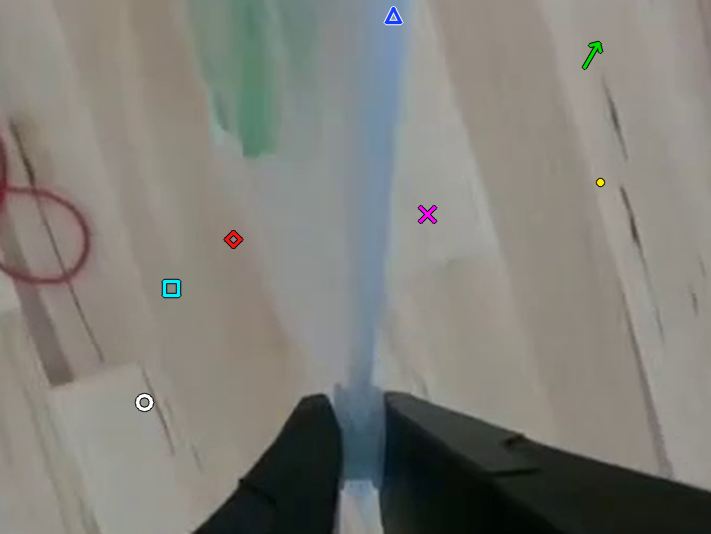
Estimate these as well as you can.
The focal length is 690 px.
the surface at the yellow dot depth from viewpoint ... 278 mm
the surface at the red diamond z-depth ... 247 mm
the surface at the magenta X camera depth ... 263 mm
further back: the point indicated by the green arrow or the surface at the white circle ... the point indicated by the green arrow
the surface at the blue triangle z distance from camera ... 260 mm
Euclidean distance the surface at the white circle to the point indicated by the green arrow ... 219 mm
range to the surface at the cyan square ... 242 mm
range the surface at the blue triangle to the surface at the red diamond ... 102 mm
